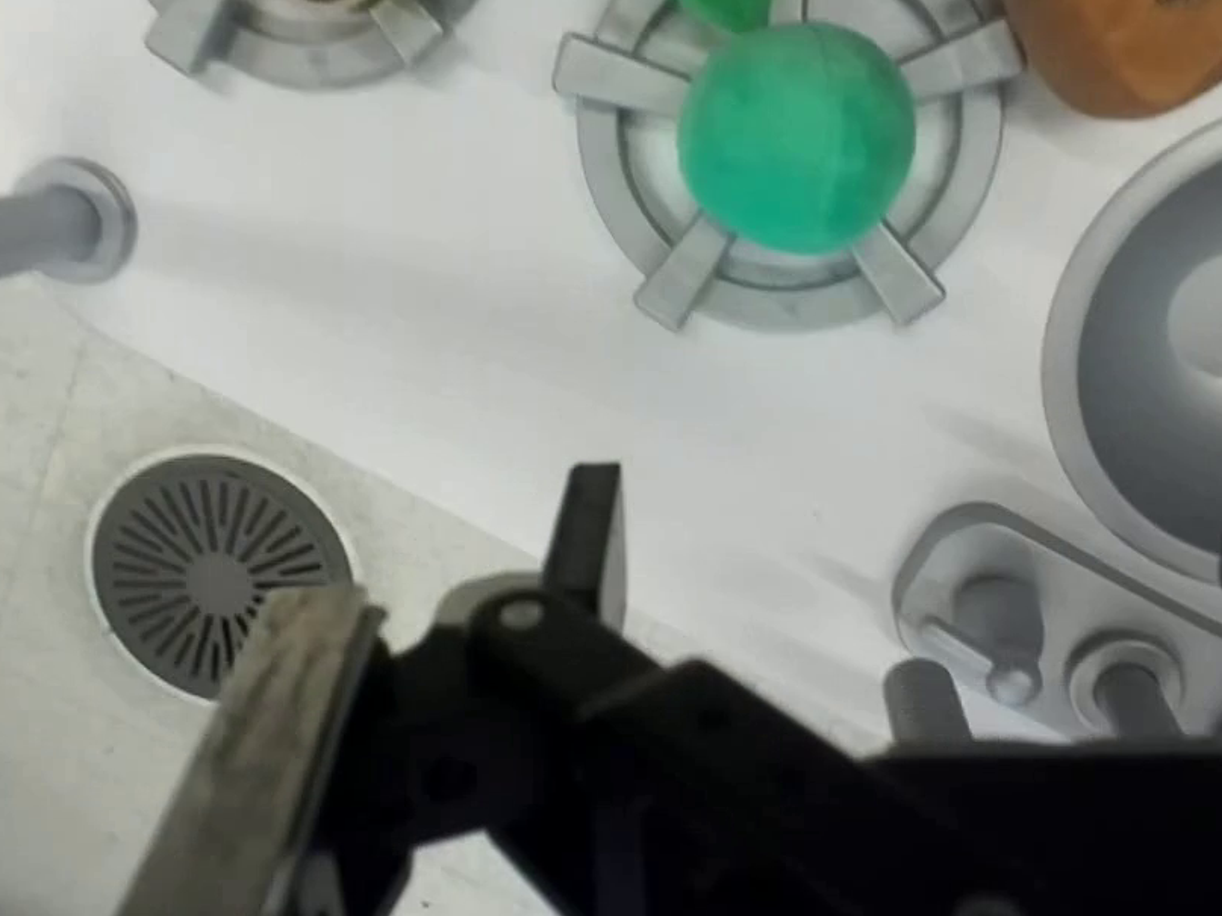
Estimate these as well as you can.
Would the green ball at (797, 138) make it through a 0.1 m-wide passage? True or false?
true

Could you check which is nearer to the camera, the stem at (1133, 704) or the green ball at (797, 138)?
The green ball is the nearer one.

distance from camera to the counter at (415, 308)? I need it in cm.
Maybe 39.9 cm.

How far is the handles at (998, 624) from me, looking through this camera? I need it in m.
0.364 m, roughly.

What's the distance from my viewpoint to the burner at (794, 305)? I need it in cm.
37.4 cm from the camera.

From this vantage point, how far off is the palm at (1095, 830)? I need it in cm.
Roughly 8.7 cm.

